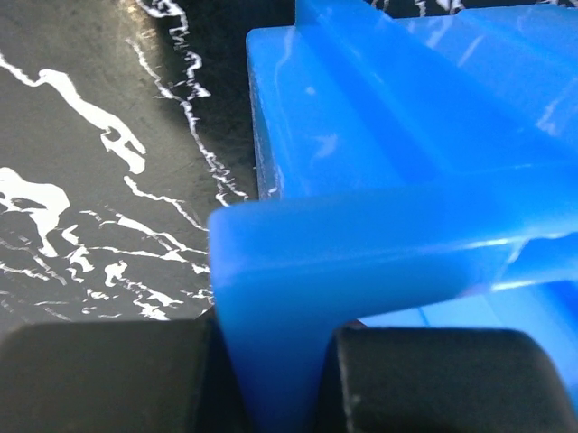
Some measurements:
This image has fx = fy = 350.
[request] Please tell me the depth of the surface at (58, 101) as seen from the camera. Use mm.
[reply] 134 millimetres.
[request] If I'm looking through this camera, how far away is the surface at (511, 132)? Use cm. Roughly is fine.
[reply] 7 centimetres.
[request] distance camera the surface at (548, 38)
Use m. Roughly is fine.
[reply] 0.11 metres.
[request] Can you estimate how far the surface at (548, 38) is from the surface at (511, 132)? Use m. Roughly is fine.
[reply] 0.08 metres.
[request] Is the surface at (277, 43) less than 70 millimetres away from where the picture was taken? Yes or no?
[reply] No.
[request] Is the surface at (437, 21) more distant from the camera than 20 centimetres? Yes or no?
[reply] No.
